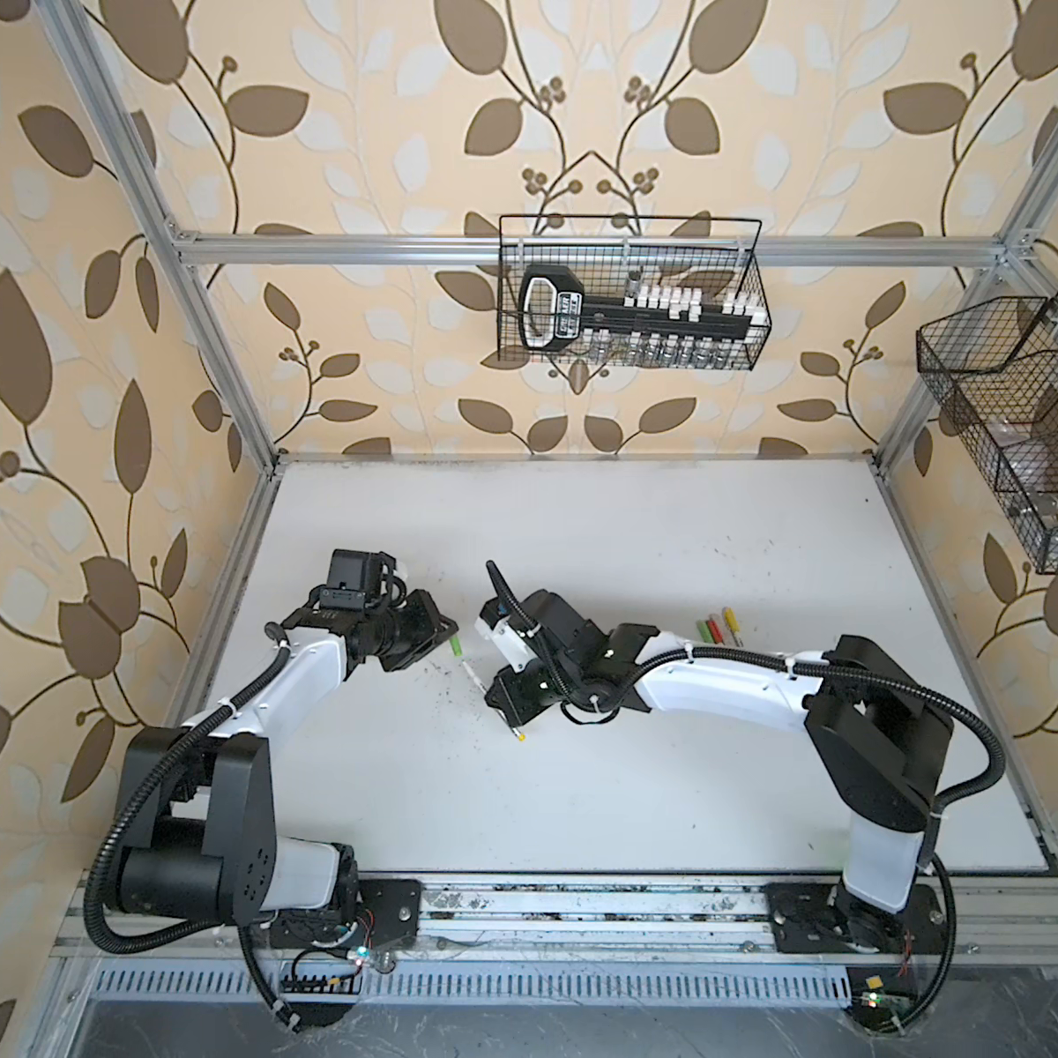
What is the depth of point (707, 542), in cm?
111.5
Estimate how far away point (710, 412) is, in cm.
119.6
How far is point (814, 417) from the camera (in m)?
1.20
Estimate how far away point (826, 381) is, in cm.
113.9
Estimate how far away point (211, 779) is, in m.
0.48
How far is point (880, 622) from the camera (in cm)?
99.9
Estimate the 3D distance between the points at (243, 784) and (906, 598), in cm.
98.5
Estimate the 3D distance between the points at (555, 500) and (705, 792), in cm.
59.9
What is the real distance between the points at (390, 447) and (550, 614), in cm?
71.6
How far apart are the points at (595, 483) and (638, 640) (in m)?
0.62
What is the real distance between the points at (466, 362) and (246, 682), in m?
0.72
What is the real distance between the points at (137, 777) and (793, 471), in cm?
112.5
